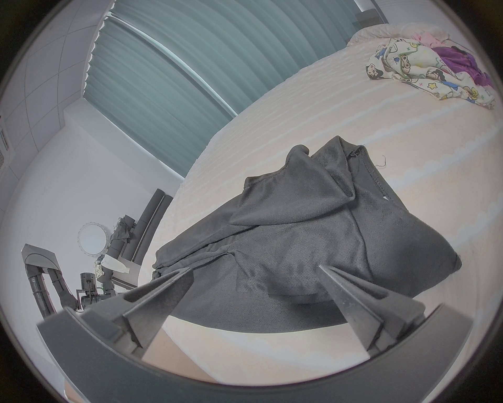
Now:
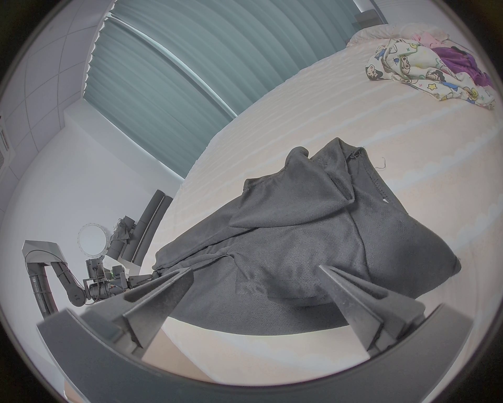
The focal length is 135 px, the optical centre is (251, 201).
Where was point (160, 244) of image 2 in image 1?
[160, 243]
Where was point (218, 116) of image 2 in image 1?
[218, 115]
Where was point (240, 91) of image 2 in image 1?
[240, 90]
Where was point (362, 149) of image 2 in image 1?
[363, 147]
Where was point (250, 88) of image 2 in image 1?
[250, 87]
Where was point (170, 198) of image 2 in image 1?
[171, 197]
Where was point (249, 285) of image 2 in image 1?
[250, 282]
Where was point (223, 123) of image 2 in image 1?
[224, 122]
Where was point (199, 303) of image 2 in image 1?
[199, 302]
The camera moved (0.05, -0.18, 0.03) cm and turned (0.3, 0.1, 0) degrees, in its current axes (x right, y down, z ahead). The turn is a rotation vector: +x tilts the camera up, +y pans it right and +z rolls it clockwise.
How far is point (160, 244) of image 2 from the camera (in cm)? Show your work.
In image 1: (160, 243)
Lens distortion: too large to triangulate
Depth ≈ 53.6 cm
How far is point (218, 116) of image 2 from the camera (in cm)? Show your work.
In image 1: (218, 115)
Lens distortion: too large to triangulate
Depth ≈ 147.7 cm
